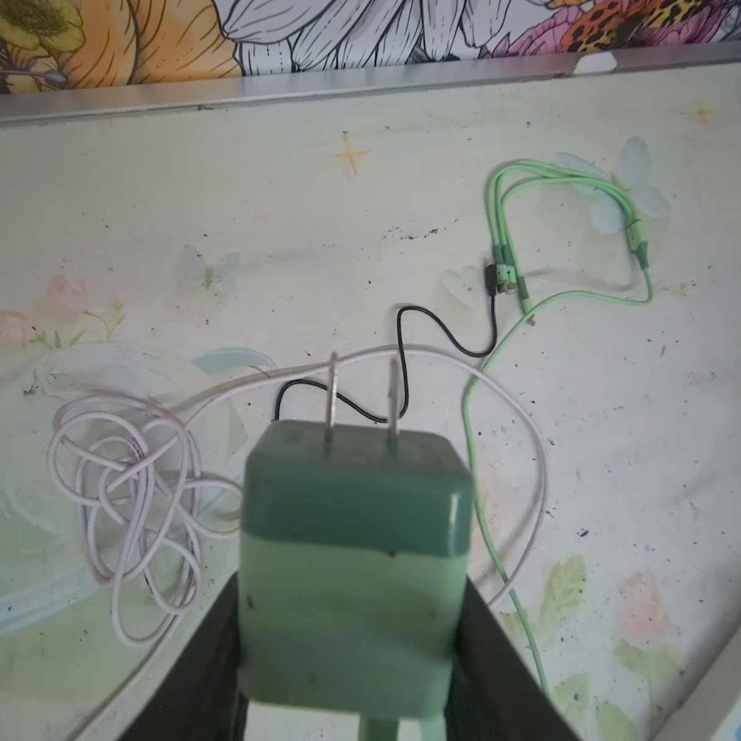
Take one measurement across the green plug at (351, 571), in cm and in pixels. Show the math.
True size: about 4.0 cm
Opposite edges: (238, 562), (465, 581)
Size in pixels = sqrt((465 - 238)^2 + (581 - 562)^2) = 228 px
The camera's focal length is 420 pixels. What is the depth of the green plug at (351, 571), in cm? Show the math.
Depth = focal length * true size / size in pixels = 420 * 4.0 / 228 = 7.4 cm
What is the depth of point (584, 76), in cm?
41.0
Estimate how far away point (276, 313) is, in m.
0.302
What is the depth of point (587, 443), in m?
0.322
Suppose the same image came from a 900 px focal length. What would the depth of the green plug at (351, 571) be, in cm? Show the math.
Depth = focal length * true size / size in pixels = 900 * 4.0 / 228 = 15.8 cm
